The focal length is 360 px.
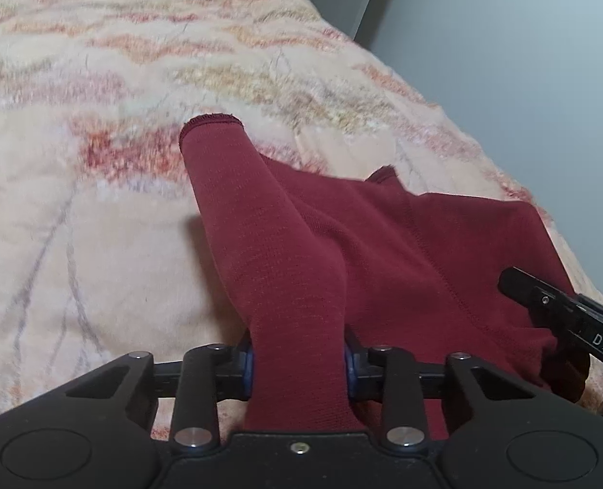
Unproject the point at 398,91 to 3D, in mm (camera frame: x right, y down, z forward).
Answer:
(193, -305, 658)

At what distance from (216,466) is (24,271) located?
206mm

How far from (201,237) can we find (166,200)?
0.157 ft

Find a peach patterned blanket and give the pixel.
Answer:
(55,155)

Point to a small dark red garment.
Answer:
[344, 247]

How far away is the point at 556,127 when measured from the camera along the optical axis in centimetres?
118.6

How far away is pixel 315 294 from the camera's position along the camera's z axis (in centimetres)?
13.8

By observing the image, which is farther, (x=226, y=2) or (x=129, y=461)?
(x=226, y=2)

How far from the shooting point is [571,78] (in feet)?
3.50

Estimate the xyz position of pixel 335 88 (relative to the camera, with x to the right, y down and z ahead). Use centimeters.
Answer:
(5.4, -25.1, 54.1)

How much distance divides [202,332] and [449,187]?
33.5 centimetres

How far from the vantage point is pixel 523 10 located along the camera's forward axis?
119.8 cm

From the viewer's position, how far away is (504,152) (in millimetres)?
1461

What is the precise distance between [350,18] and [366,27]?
471mm

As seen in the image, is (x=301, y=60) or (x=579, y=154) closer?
(x=301, y=60)

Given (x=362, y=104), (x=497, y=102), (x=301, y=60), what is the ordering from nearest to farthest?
(x=362, y=104)
(x=301, y=60)
(x=497, y=102)

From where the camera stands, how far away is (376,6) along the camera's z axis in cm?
216.0

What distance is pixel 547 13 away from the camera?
1.08 meters

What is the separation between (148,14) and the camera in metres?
0.72
